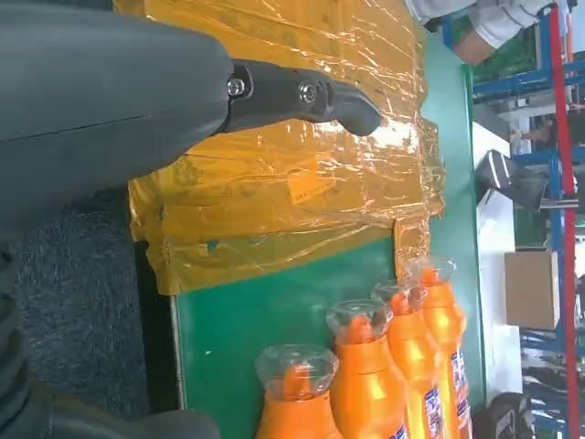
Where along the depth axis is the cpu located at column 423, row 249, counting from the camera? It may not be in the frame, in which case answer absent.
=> absent
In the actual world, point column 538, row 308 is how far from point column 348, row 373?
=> 97.1 cm
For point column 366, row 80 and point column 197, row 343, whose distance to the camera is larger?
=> point column 366, row 80
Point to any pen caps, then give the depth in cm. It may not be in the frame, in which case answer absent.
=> absent
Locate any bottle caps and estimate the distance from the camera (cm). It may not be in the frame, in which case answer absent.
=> column 359, row 324, 35.0 cm
